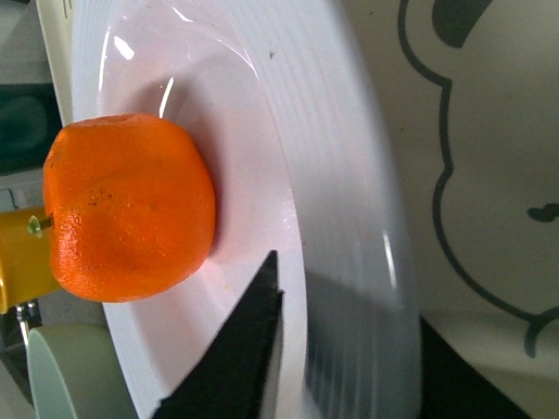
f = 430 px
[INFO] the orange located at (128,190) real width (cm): 5.7
